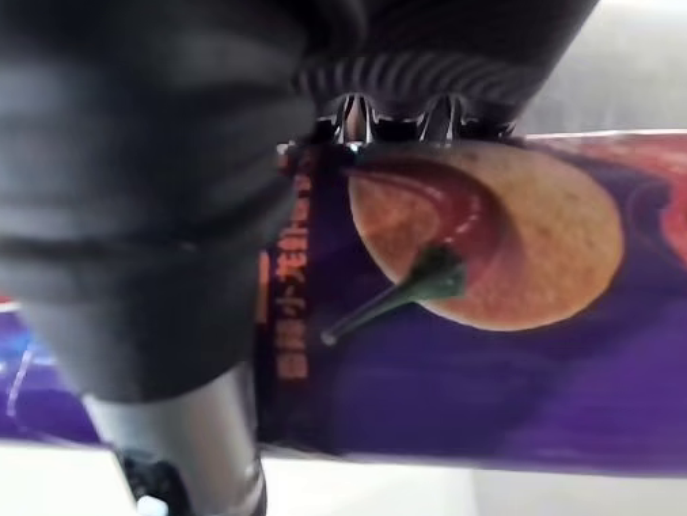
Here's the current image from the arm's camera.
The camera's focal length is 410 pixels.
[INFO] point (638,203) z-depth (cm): 8.0
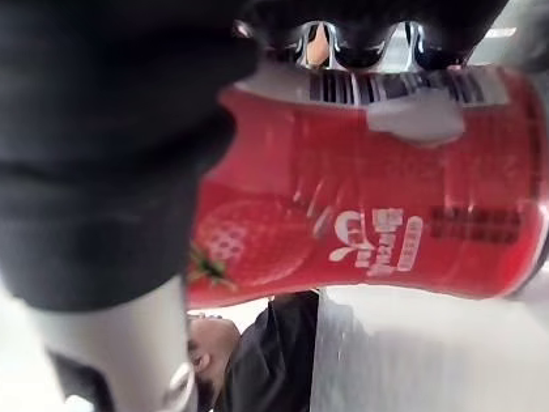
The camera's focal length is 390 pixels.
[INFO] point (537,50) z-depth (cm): 15.7
